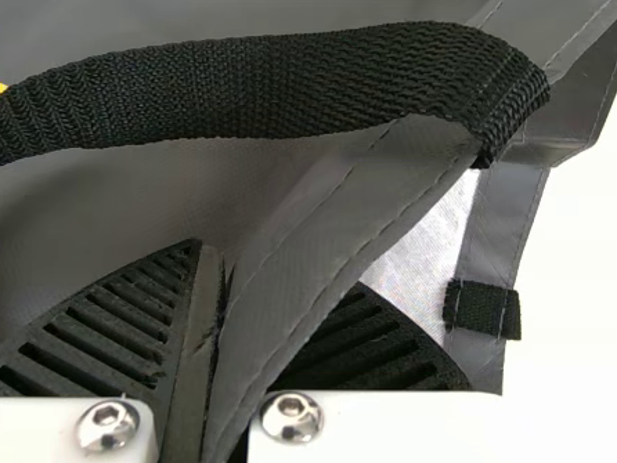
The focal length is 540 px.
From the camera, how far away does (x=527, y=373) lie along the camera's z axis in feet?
1.34

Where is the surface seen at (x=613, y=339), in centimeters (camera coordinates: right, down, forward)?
(23.3, 8.2, 43.2)

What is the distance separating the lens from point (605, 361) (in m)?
0.43

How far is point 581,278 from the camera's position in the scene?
1.436 ft

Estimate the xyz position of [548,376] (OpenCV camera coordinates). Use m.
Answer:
(0.175, 0.106, 0.411)

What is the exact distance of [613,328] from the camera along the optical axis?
435 millimetres

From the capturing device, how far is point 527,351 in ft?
1.35

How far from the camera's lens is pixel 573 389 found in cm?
41.4

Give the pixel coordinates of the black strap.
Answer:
(227, 90)

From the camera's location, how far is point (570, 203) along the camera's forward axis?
451 mm

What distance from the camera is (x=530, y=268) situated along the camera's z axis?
0.43m

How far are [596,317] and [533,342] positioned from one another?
6.1 cm
